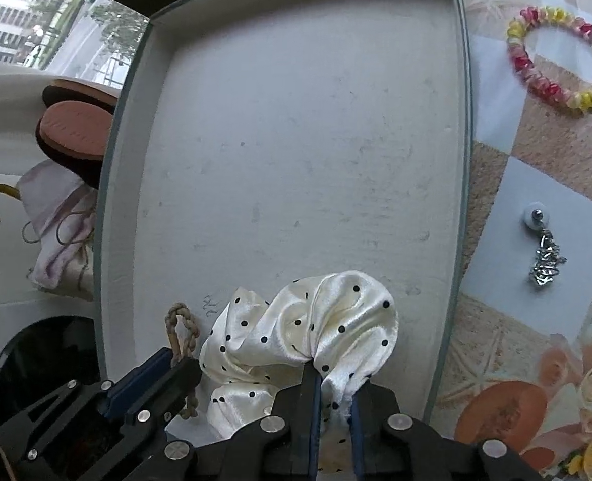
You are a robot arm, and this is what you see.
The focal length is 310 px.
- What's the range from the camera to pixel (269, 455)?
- About 2.5 inches.
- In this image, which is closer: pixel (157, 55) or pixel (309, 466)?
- Pixel (309, 466).
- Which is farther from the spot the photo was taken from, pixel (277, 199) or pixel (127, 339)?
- Pixel (127, 339).
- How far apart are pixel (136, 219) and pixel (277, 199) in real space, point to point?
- About 4.8 inches.
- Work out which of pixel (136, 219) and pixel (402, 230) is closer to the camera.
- Pixel (402, 230).
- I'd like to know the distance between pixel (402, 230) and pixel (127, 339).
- About 8.2 inches.
